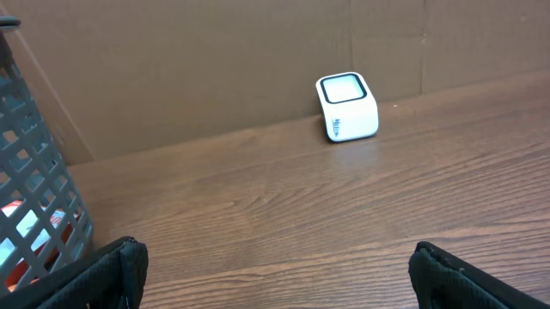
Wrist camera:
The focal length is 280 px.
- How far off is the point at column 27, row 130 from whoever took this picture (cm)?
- 27.0 centimetres, roughly.
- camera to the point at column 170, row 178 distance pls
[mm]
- I'd say 510 millimetres.
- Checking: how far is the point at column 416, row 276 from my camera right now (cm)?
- I'd say 9.3 centimetres.
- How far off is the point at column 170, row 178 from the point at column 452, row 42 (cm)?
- Approximately 61.9 centimetres.
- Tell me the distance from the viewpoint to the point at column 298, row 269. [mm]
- Roughly 291 millimetres from the viewpoint.
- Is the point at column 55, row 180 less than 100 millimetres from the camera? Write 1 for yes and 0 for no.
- 0
